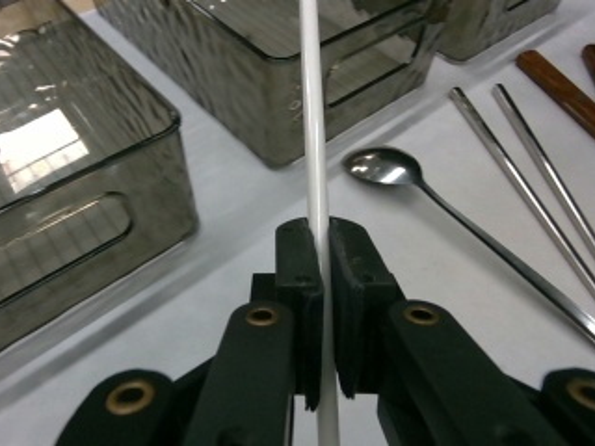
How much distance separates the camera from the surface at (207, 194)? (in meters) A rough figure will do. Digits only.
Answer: 0.23
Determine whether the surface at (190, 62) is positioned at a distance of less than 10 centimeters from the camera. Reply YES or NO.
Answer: NO
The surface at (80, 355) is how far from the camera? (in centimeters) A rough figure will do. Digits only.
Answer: 18
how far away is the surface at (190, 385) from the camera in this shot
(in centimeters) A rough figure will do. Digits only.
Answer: 6
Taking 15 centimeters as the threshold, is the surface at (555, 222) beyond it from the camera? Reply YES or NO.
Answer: YES
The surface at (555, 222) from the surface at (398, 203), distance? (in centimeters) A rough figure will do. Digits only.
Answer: 9
